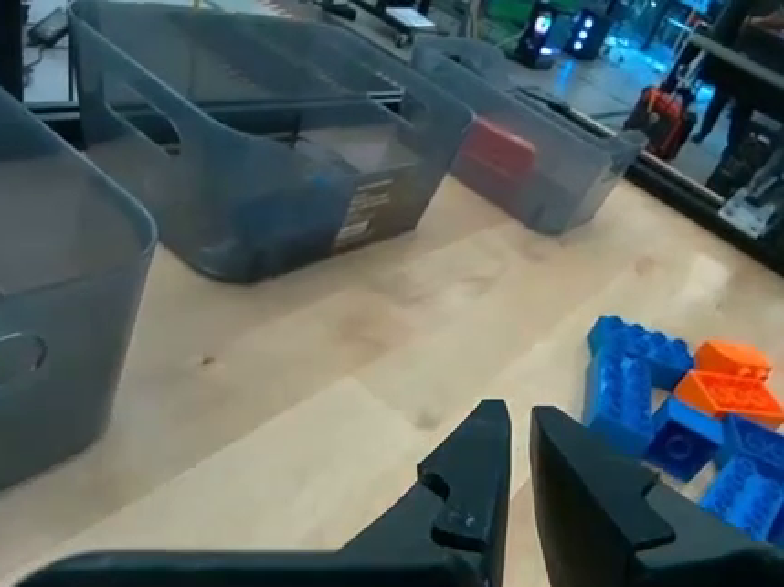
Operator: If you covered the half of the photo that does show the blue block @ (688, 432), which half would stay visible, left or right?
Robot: Left.
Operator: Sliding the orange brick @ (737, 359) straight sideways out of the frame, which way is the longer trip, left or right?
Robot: Left.
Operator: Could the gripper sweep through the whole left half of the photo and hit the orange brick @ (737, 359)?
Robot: No.
